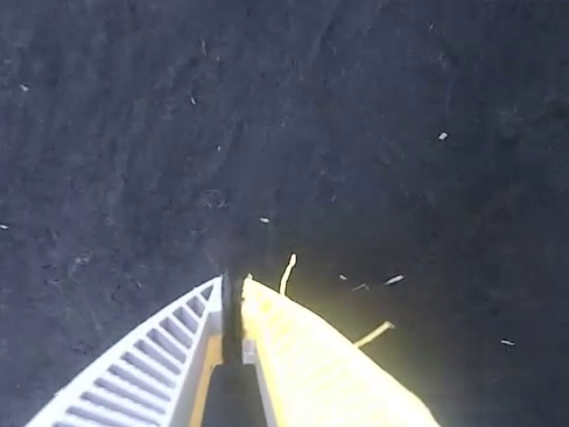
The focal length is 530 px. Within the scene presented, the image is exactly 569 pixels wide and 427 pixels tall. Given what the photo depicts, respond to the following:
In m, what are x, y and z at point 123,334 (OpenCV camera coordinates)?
(-0.041, 0.030, 0.133)

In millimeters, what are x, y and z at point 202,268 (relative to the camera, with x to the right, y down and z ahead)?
(-21, 14, 136)

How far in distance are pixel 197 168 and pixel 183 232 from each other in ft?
0.06

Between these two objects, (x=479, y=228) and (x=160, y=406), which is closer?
(x=160, y=406)

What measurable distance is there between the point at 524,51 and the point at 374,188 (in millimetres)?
55

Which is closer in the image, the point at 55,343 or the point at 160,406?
the point at 160,406

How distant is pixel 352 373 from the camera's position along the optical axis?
9.2 cm

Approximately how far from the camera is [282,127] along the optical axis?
0.452ft

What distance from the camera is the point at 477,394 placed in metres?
0.14

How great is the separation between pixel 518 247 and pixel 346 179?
51 mm

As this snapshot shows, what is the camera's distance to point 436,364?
5.64 inches

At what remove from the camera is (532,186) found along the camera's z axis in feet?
0.48

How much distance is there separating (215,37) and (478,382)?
0.377 feet

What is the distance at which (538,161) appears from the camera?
0.15 metres

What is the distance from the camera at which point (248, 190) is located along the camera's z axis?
0.14m

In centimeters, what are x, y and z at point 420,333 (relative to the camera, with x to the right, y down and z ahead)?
(3.7, 3.2, 14.3)

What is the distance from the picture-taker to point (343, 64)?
0.457 ft

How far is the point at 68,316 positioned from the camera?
13.2 cm

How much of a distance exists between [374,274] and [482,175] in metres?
0.04

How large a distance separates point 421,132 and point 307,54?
3.7 cm
